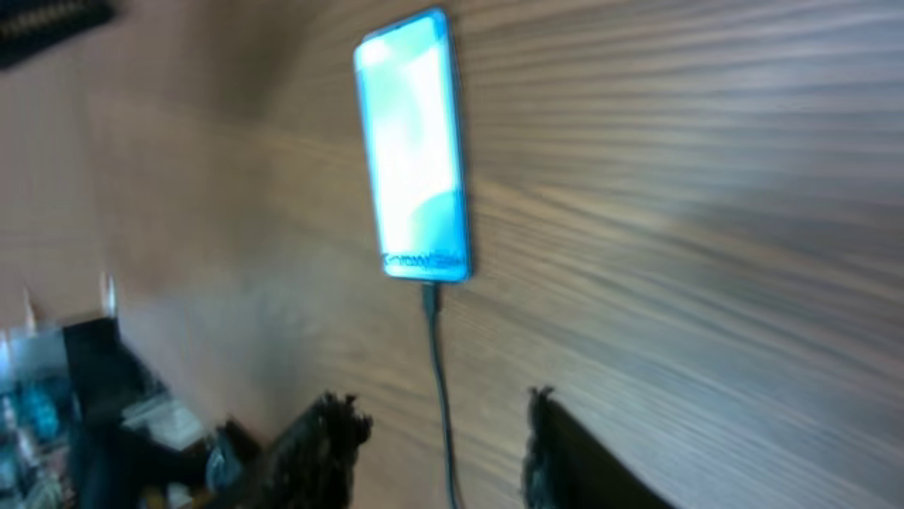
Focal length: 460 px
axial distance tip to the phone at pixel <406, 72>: 22 cm
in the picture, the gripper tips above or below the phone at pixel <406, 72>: below
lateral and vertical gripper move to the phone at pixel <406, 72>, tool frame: 3 cm left, then 6 cm up
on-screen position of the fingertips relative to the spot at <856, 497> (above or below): above
